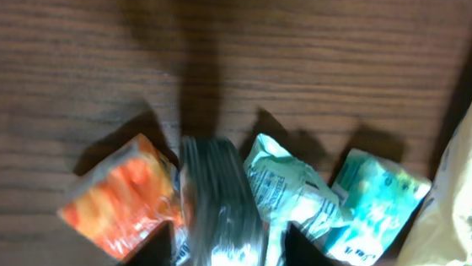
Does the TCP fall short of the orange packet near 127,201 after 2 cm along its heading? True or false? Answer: true
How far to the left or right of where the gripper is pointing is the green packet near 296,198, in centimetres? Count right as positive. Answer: 3.9
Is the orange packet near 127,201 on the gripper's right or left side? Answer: left
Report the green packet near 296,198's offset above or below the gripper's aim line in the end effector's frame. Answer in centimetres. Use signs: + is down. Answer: 2.3
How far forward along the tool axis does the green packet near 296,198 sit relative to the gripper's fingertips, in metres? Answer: 0.050
